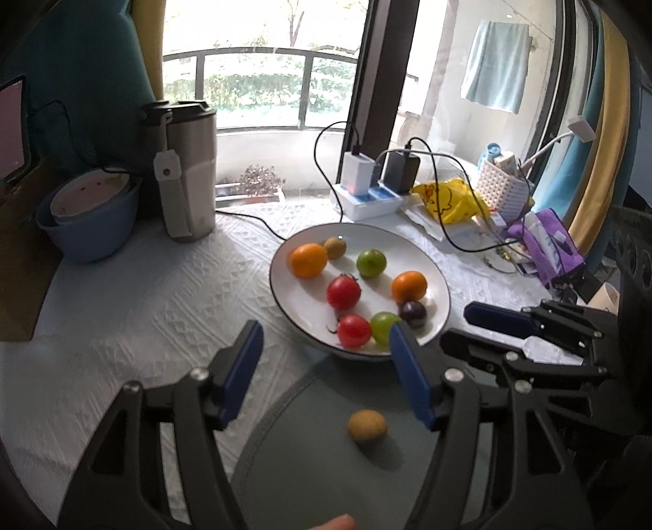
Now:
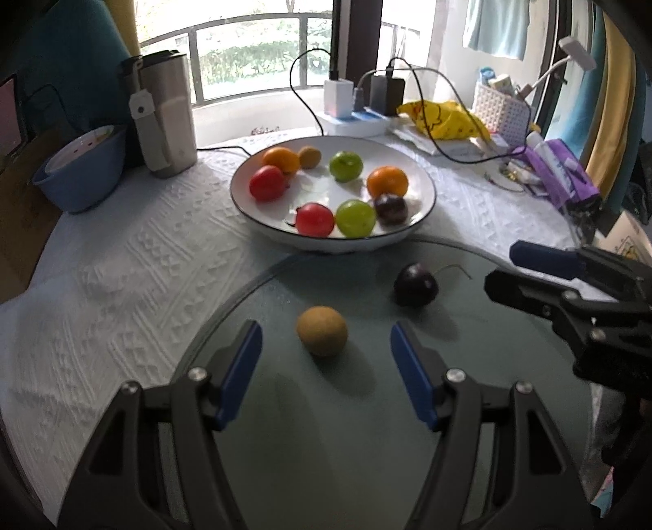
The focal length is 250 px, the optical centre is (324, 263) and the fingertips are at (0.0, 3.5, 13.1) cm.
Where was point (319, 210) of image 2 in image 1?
[358, 323]
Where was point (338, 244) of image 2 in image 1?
[375, 355]
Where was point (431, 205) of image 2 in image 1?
[447, 311]
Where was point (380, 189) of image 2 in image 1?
[405, 296]
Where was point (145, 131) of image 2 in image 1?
[169, 195]
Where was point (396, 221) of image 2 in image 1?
[417, 327]
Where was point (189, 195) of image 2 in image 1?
[214, 272]
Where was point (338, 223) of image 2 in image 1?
[374, 335]
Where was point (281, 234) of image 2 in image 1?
[325, 345]
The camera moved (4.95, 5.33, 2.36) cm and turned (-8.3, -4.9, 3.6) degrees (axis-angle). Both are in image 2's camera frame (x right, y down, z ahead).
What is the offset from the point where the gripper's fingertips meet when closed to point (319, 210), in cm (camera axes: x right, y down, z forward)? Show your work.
Match in image 1: (358, 323)
Lens distortion: small
With the camera's turn undone = (358, 323) rotated by (8.3, 4.9, -3.6) degrees = (382, 283)
Disparity in y = 283 - 210 = 73 px
Pixels from centre = 283 - 263 = 20 px
Depth = (focal length * move down - pixels from centre * move ahead) / disparity = (250 * 5.33 - 20 * 2.36) / 73 = (1332.5 - 47.2) / 73 = 1285.3 / 73 = 17.6 cm
Right of the camera = (x - centre x) * depth / focal length = (319 - 324) * 17.6 / 250 = -0.4 cm
Down from the camera = (y - centre y) * depth / focal length = (210 - 263) * 17.6 / 250 = -3.7 cm
From the fingertips = (right, down, depth) - fingertips = (-0.4, -3.7, 17.6) - (0.0, 3.5, 13.1) = (-0.4, -7.2, 4.5) cm
Between the fingers? no
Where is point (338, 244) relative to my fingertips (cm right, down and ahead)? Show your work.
Match in image 1: (375, 355)
Lens distortion: too large to triangulate
Depth ~ 15.1 cm
Right of the camera = (x - centre x) * depth / focal length = (338 - 324) * 15.1 / 250 = 0.8 cm
Down from the camera = (y - centre y) * depth / focal length = (244 - 263) * 15.1 / 250 = -1.1 cm
From the fingertips = (right, down, depth) - fingertips = (0.8, -1.1, 15.1) - (0.0, 3.5, 13.1) = (0.8, -4.6, 2.0) cm
Between the fingers? no
